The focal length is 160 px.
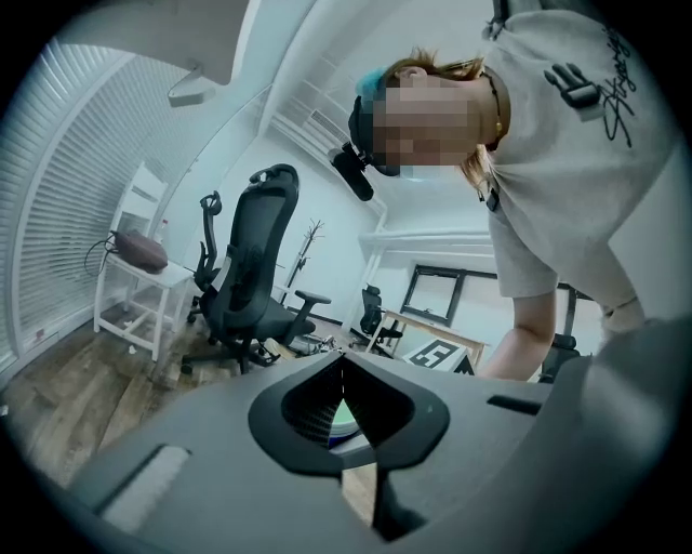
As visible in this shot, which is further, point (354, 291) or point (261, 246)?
point (354, 291)

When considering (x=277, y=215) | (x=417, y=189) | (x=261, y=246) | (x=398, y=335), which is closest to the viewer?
(x=277, y=215)

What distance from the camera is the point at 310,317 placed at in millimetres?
3167

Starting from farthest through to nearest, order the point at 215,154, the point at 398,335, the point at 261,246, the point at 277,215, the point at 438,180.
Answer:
the point at 438,180 → the point at 398,335 → the point at 215,154 → the point at 261,246 → the point at 277,215

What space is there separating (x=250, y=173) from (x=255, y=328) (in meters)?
2.609

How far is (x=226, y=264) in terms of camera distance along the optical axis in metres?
0.623

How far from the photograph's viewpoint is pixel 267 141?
222.3cm

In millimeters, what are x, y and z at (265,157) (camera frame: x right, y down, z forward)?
(-1334, -1894, 2251)

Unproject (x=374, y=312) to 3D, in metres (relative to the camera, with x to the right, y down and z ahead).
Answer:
(0.447, 0.635, 2.414)

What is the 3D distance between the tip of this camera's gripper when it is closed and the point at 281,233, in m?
0.552

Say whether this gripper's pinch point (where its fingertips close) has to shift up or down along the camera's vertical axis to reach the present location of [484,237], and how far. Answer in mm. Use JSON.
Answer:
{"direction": "up", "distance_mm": 472}

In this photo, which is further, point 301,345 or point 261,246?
point 301,345

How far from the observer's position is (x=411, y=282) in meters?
3.031

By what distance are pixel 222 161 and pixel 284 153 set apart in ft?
4.444

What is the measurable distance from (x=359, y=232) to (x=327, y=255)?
0.997 m

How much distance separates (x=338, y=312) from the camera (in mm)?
3527

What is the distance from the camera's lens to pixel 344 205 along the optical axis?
10.895 ft

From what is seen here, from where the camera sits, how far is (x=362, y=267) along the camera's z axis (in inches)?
149.70

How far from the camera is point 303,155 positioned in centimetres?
266.8

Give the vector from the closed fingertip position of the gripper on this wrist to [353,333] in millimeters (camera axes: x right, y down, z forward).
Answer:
(154, 1268, 3150)

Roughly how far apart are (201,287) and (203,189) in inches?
46.73

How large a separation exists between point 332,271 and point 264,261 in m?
2.732

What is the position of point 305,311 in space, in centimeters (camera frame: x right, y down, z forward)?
(-18.4, 18.8, 73.0)

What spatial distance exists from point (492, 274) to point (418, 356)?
2861 millimetres

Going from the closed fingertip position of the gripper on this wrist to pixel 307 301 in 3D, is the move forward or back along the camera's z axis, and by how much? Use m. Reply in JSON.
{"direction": "forward", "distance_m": 0.616}

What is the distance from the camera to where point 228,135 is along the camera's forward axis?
115.8 centimetres

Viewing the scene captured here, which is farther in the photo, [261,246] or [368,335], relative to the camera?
[368,335]
